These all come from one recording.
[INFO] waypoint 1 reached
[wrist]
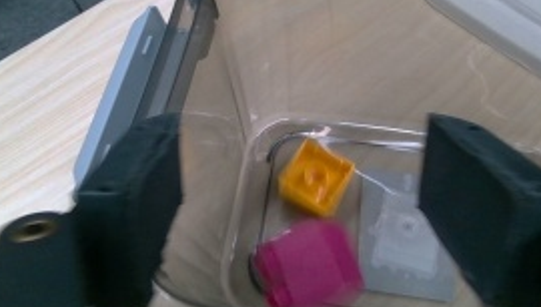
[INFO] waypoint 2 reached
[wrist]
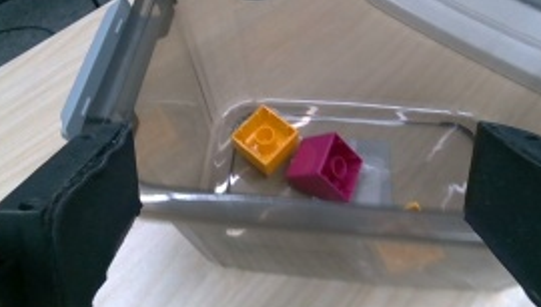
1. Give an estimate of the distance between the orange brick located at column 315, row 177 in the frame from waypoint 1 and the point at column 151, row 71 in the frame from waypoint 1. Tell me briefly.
About 11.9 centimetres.
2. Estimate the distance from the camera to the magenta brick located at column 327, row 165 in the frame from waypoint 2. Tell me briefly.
27.0 centimetres, roughly.
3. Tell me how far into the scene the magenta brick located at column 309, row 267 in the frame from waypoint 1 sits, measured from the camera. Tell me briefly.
Maybe 21.5 centimetres.
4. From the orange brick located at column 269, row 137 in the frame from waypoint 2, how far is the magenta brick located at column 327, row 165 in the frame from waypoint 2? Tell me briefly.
Around 4.4 centimetres.
